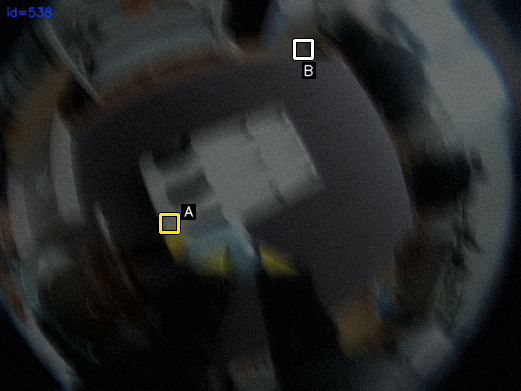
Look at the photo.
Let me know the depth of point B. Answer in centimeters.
Its depth is about 137.1 centimeters.
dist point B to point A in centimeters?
I'd say 209.5 centimeters.
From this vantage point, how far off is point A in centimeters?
About 25.7 centimeters from the camera.
